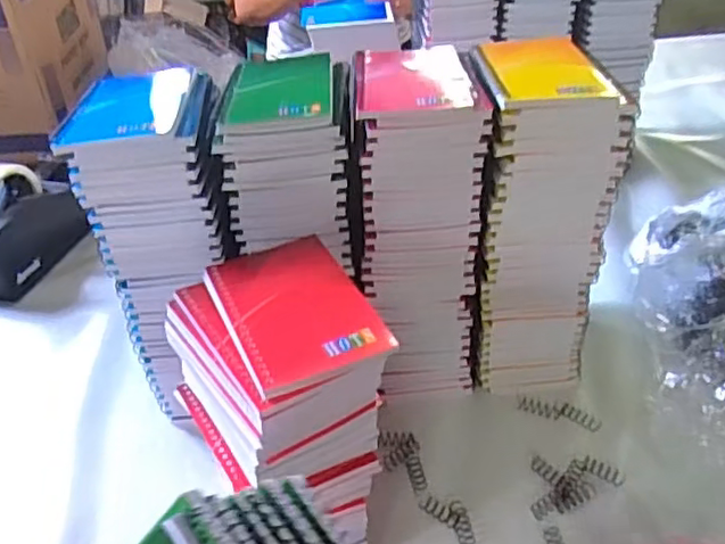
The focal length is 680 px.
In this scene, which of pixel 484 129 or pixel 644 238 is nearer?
pixel 484 129

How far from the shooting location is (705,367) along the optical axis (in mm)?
492

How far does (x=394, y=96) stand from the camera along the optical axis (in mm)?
485

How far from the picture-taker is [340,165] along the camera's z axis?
49.3 cm

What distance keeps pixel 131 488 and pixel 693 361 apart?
0.463 metres

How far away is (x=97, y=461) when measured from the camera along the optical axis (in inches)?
22.93

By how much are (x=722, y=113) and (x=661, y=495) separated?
2.504 feet

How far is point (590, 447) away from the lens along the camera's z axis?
57.0 centimetres

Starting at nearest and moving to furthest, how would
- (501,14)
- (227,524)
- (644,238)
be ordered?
(227,524) < (644,238) < (501,14)

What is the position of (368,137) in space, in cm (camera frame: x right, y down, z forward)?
(0.4, -9.5, 47.9)

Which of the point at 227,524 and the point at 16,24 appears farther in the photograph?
the point at 16,24

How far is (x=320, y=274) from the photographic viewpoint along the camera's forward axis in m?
0.440

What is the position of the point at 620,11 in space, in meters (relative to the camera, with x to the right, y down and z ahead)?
(0.309, -0.311, 0.813)

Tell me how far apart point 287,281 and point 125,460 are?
0.888 feet

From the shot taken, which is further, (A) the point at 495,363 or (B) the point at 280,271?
(A) the point at 495,363

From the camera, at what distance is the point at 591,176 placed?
0.496 metres

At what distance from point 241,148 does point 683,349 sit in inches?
14.39

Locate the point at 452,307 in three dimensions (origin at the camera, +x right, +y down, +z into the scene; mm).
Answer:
(74, 29, 559)

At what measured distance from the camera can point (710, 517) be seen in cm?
50.3

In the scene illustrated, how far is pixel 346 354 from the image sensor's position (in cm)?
38.2

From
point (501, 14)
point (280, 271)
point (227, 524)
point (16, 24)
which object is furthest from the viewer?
point (16, 24)

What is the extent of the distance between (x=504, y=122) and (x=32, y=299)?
574mm

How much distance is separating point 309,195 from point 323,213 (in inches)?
0.72
